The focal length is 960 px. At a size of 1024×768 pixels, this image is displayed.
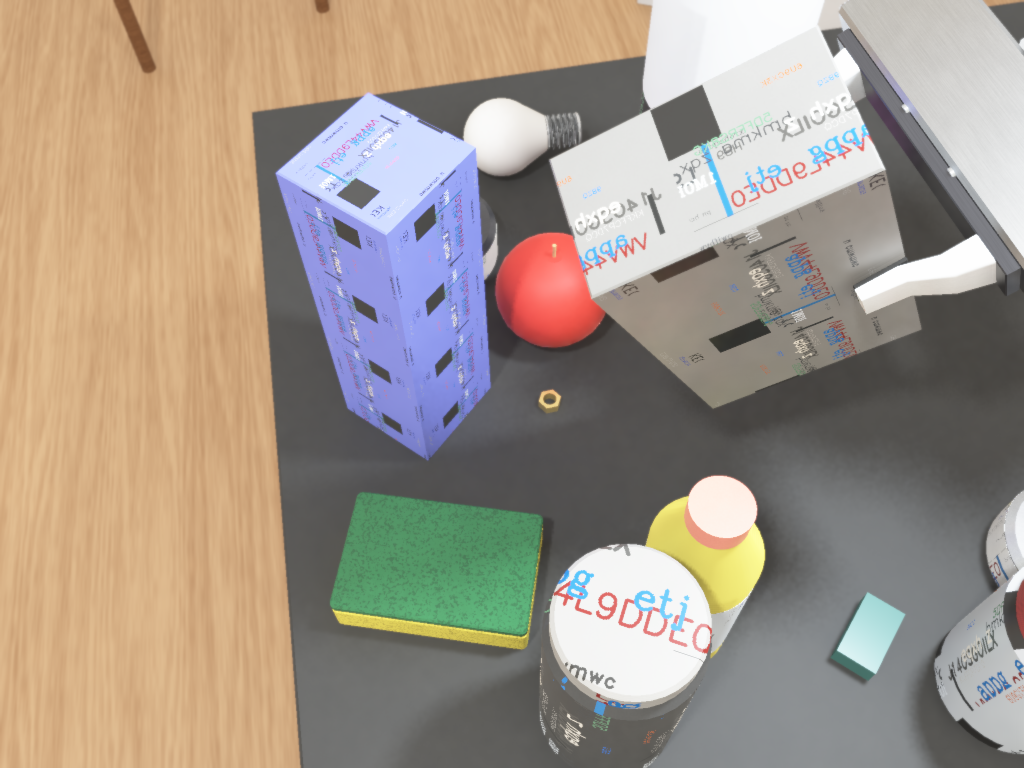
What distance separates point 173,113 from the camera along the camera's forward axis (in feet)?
6.13

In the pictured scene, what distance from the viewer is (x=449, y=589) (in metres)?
0.53

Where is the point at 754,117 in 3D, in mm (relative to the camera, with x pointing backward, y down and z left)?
(-329, -91, -83)

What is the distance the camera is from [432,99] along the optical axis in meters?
0.79

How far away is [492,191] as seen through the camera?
2.401 ft

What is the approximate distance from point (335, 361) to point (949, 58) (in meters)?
0.36

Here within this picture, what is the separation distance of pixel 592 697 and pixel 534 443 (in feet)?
0.80

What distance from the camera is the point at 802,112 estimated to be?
32.2cm

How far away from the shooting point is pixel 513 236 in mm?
707

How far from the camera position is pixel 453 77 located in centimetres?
191.3

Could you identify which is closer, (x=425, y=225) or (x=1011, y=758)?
(x=425, y=225)

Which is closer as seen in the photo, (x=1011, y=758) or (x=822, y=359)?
(x=822, y=359)

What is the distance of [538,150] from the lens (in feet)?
2.35

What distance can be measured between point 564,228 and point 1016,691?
41.7 centimetres

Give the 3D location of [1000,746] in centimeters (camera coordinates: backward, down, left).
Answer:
(-50.0, 18.9, -25.5)

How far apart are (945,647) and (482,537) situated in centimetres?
25.9

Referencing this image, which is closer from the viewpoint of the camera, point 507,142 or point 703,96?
point 703,96
